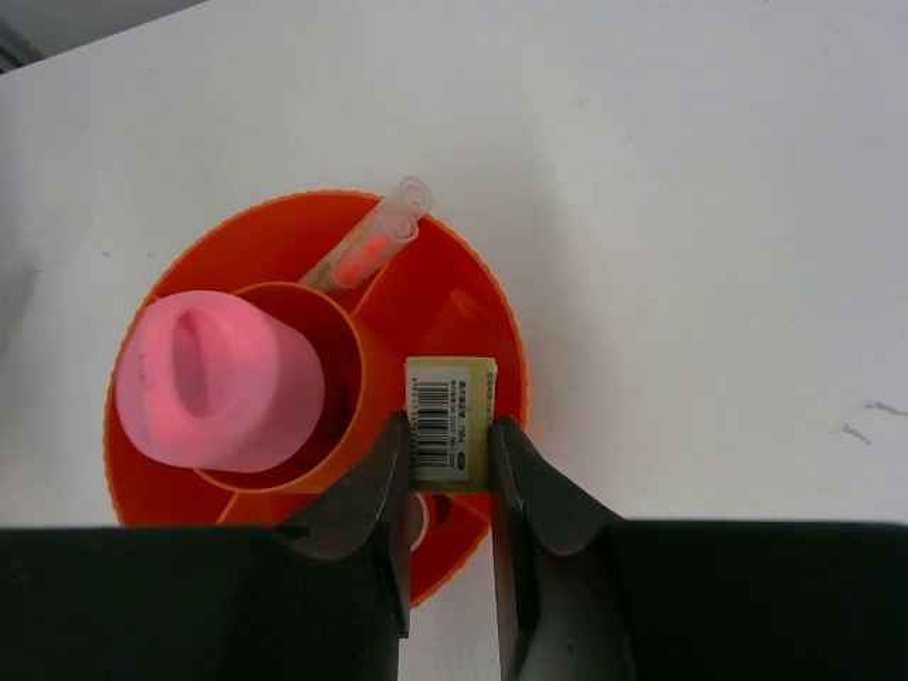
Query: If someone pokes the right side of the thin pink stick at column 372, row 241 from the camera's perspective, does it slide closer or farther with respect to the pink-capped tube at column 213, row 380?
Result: closer
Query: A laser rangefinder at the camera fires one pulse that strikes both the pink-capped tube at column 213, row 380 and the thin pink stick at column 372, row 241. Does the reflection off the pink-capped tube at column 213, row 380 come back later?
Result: no
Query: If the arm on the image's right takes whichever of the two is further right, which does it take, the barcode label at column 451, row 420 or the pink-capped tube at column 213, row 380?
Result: the barcode label
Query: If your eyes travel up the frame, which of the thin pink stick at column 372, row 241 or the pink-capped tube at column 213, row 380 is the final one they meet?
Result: the thin pink stick
